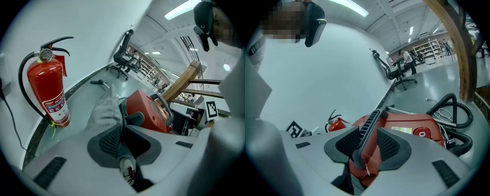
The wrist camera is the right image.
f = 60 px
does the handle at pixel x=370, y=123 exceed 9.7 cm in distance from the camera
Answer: Yes.
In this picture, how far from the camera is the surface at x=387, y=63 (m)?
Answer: Approximately 2.02 m.
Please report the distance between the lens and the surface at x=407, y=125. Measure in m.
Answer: Approximately 0.11 m.
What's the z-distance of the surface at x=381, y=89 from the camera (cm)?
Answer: Approximately 120 cm.
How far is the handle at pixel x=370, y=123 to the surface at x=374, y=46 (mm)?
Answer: Approximately 2389 mm.
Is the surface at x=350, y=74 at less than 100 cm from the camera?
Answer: Yes.
